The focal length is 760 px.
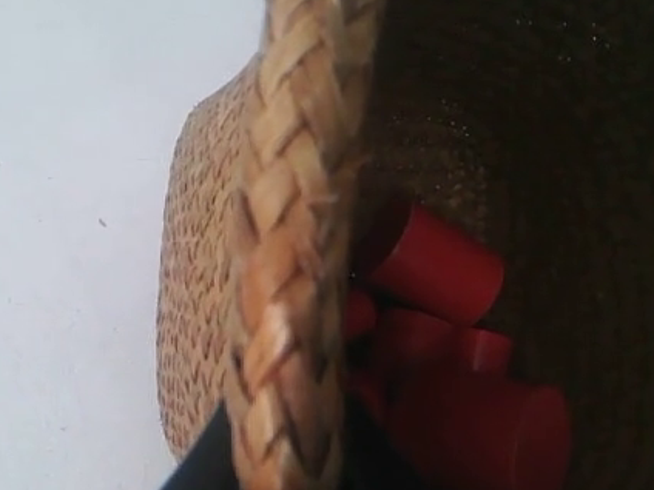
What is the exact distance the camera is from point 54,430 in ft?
1.173

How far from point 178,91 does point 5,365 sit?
21.4 centimetres

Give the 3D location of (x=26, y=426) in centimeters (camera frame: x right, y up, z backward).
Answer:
(-14.3, -8.6, -35.5)

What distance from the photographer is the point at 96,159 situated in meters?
0.449

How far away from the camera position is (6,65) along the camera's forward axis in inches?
18.46

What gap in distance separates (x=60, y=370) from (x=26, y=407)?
0.94 inches

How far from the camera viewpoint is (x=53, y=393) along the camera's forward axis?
36.7 centimetres

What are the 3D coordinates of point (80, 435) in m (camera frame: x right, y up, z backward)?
(-0.118, -0.092, -0.360)

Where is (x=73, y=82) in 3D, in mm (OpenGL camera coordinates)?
(-161, 103, -475)

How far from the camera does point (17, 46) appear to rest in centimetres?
47.9

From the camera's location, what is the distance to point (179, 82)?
0.499 meters

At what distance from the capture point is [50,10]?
503 millimetres

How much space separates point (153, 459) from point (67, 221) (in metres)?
0.146

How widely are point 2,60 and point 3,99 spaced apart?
0.104ft

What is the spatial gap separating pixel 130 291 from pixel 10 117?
13.8 cm

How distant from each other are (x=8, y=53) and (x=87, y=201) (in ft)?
0.406

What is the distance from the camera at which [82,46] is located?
1.619 ft

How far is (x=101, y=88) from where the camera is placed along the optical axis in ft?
1.571
